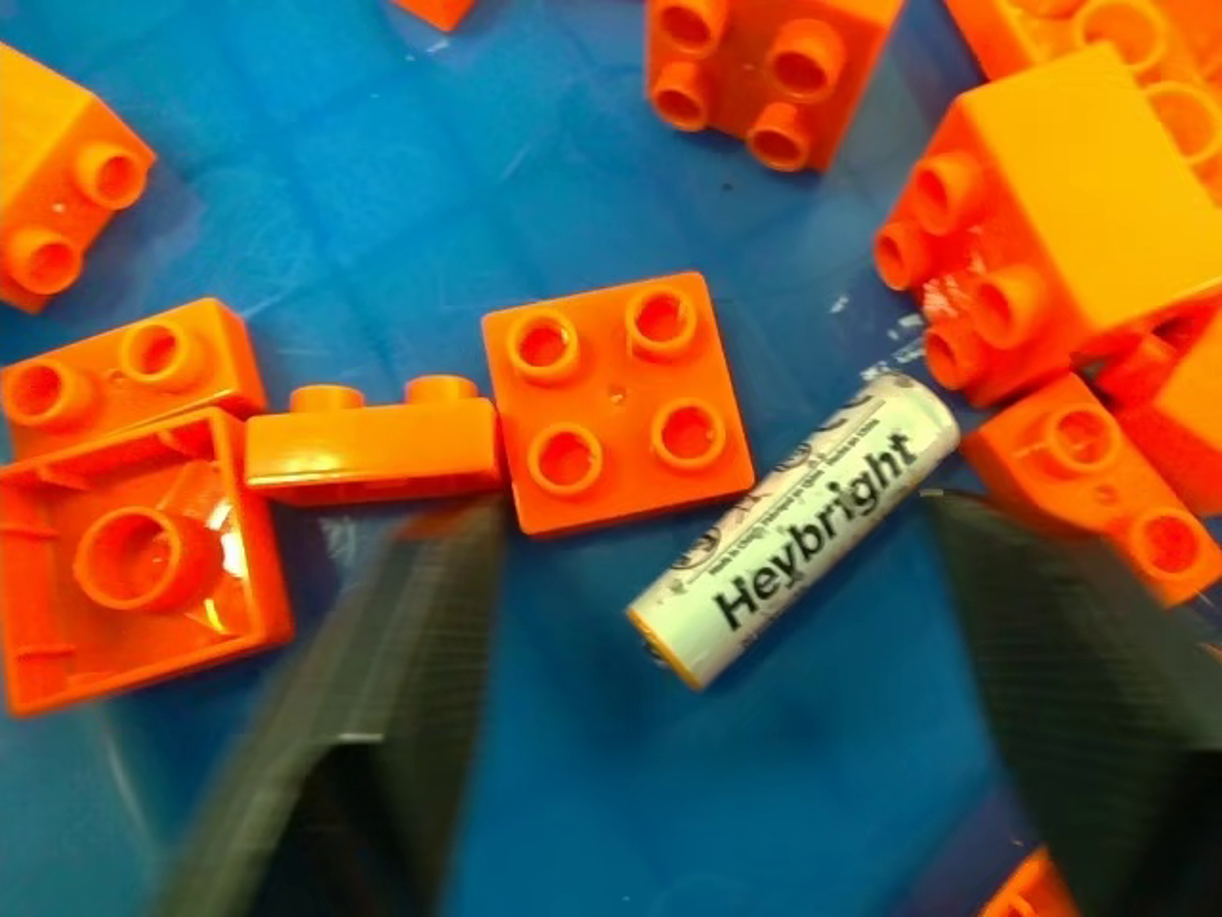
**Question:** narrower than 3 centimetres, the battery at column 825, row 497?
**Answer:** Yes

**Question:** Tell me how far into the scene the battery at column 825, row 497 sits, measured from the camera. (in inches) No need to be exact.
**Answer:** 4 inches

